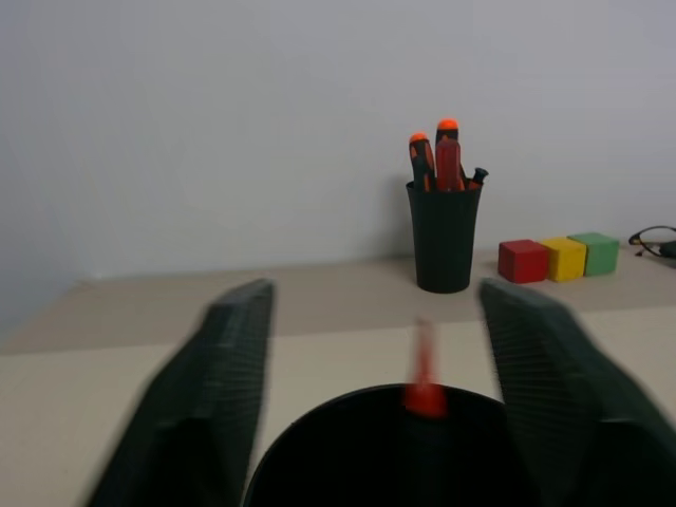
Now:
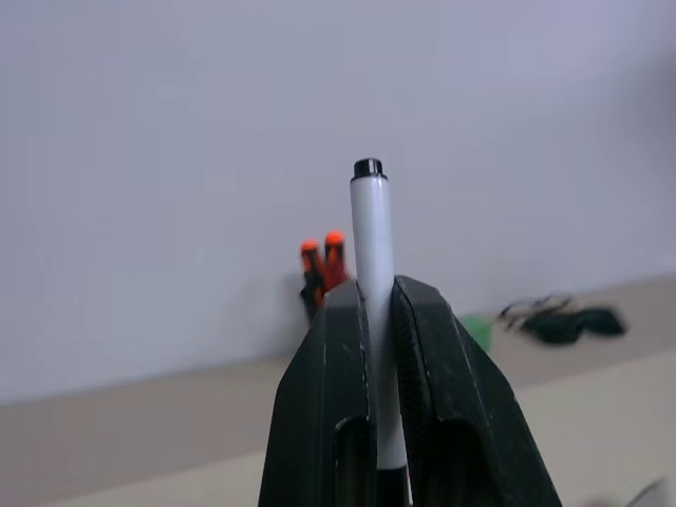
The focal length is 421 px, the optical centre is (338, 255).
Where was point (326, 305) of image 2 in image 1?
on the gripper
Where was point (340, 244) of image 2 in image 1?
[455, 131]
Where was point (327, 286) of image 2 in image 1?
[437, 176]
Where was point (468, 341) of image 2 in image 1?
on the gripper
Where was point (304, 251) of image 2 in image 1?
[412, 143]
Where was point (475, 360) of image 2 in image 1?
on the gripper
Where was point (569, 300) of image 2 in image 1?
out of view
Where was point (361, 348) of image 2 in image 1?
on the gripper
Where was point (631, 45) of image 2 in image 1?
out of view
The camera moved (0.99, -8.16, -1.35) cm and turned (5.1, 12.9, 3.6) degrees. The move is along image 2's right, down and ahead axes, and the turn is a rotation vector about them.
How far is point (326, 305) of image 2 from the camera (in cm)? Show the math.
Same point in image 1: it moves with the camera, so can't triangulate
Depth ≈ 8.1 cm
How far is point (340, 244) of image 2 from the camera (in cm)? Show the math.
Same point in image 1: (455, 131)
Lens distortion: small
With the camera's turn undone = (455, 131) rotated by (-5.1, -12.9, -3.6) degrees = (350, 171)
Disparity in y = 171 − 244 = -73 px
Pixels from centre = 171 − 255 = -84 px
Depth = (focal length × move down − pixels from centre × move ahead) / disparity = (421 × (-8.16) − (-84) × (-1.35)) / (-73) = (-3435.36 − 113.4) / (-73) = -3548.76 / (-73) = 48.6 cm
